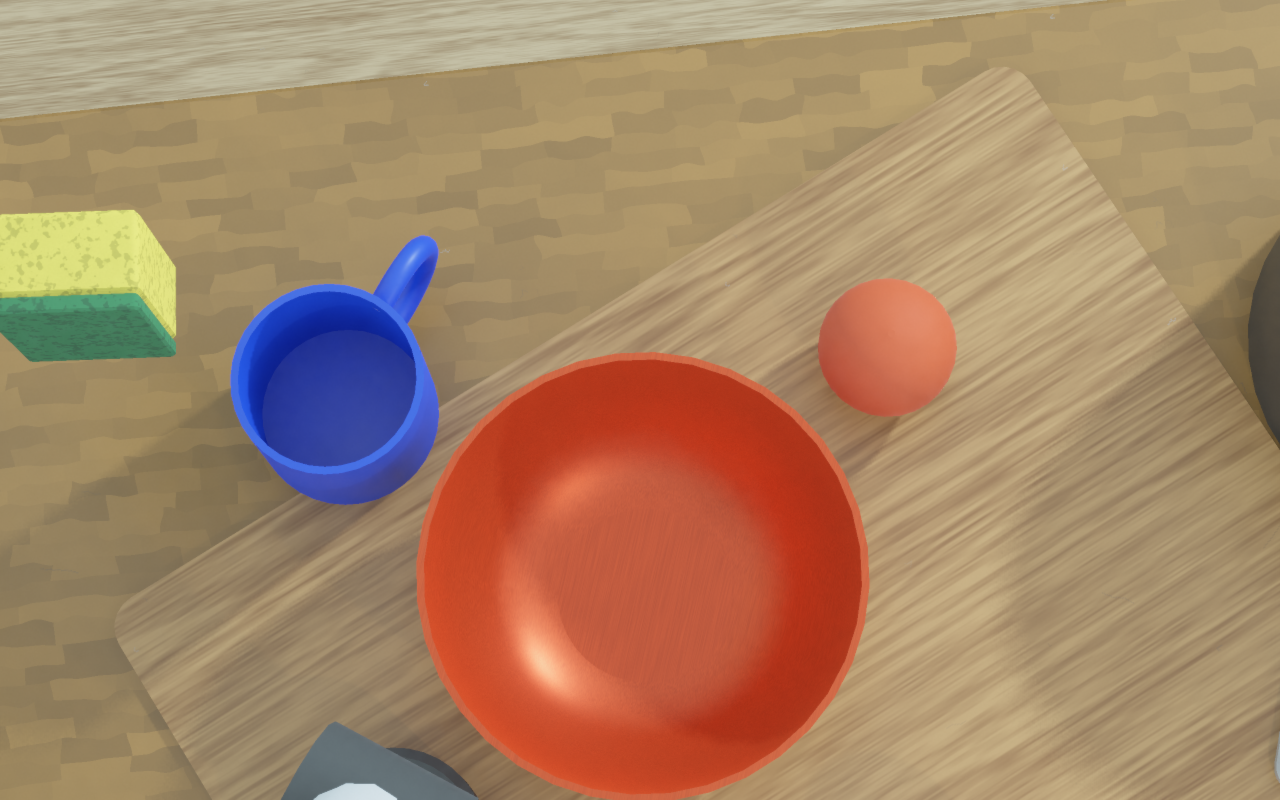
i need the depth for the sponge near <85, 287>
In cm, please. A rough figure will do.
around 114 cm
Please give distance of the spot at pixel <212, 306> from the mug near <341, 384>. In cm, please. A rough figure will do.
around 7 cm
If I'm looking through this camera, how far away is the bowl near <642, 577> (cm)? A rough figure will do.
around 133 cm
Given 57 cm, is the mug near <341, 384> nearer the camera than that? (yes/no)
no
